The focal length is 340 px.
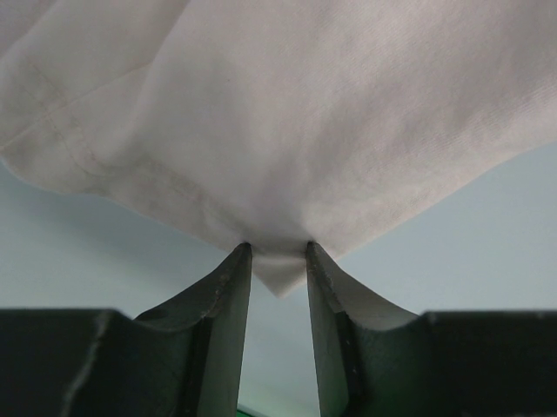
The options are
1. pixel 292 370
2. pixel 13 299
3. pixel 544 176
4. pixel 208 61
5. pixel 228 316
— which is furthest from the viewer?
pixel 292 370

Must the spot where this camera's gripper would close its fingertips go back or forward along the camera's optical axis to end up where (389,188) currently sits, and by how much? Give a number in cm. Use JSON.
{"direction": "back", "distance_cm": 2.4}

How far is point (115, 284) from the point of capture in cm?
17.8

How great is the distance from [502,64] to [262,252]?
109 millimetres

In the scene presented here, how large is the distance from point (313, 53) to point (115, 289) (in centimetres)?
15.5

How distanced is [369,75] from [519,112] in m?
0.05

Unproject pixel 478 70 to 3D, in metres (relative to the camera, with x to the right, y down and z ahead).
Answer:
(0.059, -0.042, 0.101)

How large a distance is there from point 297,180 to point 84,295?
0.462ft

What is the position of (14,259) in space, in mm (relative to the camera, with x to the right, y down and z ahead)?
(-133, 24, 167)

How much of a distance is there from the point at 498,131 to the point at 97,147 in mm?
135

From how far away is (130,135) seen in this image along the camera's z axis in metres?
0.12

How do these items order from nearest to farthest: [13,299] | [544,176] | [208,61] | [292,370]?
[208,61] < [544,176] < [13,299] < [292,370]

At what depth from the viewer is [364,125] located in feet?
0.37

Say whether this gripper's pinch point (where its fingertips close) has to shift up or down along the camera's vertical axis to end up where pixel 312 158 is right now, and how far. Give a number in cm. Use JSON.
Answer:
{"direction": "up", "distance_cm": 3.6}

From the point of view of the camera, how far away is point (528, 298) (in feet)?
0.57

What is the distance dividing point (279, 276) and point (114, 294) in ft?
0.31

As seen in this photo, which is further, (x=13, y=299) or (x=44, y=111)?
(x=13, y=299)

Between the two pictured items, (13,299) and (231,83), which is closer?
(231,83)

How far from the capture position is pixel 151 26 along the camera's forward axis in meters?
0.10

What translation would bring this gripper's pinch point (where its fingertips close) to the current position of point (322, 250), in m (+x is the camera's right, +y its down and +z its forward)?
(0.018, -0.002, -0.015)

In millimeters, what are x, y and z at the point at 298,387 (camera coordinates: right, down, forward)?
(13, 132, 253)

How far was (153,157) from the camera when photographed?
0.12 m

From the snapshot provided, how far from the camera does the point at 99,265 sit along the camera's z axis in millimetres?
168

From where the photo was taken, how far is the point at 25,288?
0.598 ft

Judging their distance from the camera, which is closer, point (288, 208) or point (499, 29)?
point (499, 29)

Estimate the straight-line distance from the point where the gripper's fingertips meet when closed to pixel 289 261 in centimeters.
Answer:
0.8

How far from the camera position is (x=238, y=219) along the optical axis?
13.9cm
